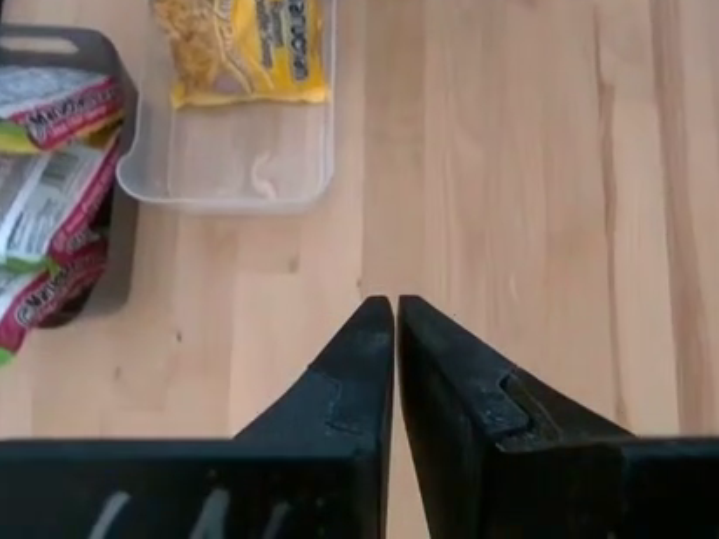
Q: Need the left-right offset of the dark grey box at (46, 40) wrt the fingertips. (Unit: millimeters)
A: Left 218 millimetres.
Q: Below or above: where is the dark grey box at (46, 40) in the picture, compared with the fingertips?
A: Above.
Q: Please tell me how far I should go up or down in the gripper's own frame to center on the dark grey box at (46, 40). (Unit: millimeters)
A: Up 46 millimetres.
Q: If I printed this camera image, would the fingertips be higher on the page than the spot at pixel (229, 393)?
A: Yes.
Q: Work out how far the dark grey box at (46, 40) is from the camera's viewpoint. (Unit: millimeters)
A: Roughly 386 millimetres.
